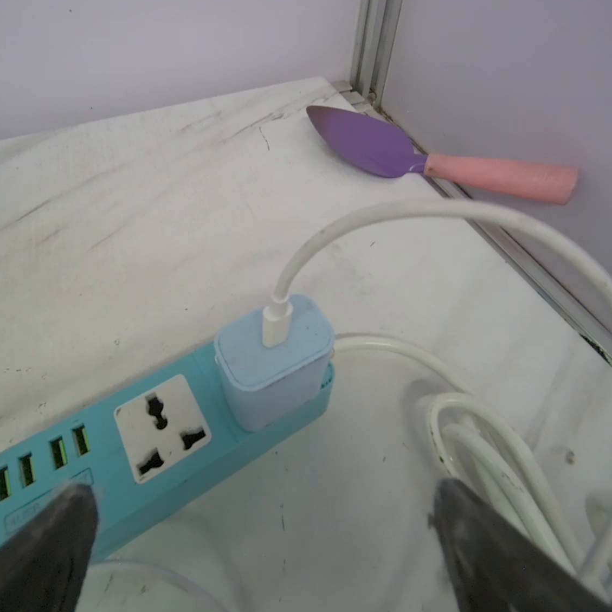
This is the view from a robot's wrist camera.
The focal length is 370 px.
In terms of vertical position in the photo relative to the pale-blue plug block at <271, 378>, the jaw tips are further down.
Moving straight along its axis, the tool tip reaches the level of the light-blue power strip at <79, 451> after 5.0 cm.
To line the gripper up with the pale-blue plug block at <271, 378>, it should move 0.3 cm to the right and 0.3 cm up.
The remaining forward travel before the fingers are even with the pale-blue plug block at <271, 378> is 4.3 cm.
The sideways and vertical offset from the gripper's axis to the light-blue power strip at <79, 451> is 7.9 cm to the left and 3.9 cm down.
